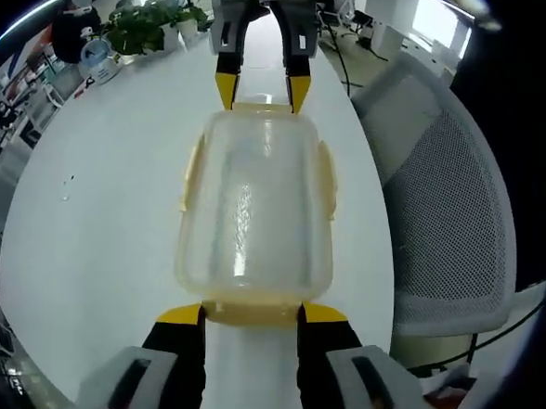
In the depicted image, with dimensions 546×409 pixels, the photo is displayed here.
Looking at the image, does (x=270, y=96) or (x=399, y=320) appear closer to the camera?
(x=399, y=320)

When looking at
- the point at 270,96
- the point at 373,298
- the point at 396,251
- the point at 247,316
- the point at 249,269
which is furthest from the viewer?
the point at 270,96

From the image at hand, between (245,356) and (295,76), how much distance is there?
0.29 meters

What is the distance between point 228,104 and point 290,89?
6.4 centimetres

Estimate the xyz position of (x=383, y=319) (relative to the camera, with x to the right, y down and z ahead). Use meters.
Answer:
(0.138, 0.136, 0.180)

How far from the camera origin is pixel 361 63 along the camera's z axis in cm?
210.2

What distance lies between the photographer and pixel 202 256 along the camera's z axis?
0.17 metres

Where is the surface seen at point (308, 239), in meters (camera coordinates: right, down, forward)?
(0.035, 0.034, 0.188)

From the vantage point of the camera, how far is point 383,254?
215mm

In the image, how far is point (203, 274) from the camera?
0.538ft

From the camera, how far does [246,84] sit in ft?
1.18

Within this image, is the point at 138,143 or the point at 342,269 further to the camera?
the point at 138,143

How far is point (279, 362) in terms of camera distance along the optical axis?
161 millimetres

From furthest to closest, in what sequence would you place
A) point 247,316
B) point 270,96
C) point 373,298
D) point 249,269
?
point 270,96
point 373,298
point 249,269
point 247,316

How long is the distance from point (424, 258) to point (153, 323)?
352 millimetres

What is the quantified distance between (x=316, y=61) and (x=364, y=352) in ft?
1.98

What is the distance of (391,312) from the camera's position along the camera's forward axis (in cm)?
18.4

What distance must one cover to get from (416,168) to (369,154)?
83 millimetres

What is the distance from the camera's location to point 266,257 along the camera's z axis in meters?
0.18

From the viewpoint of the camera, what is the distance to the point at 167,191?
0.24m

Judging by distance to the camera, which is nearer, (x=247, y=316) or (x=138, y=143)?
(x=247, y=316)

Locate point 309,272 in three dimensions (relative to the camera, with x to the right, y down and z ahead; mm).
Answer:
(35, 63, 175)

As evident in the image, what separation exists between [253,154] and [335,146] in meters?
0.14
